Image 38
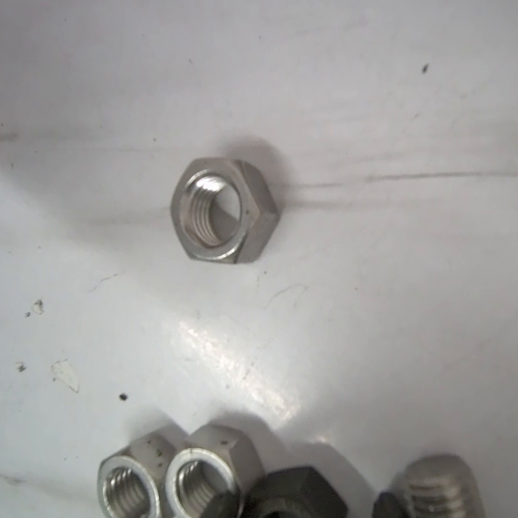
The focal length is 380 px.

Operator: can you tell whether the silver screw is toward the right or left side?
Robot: Right
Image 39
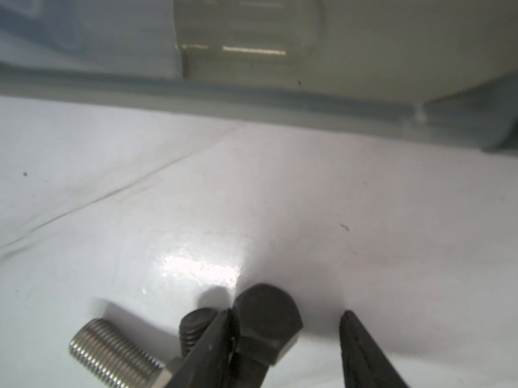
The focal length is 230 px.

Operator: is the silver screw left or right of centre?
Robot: Left
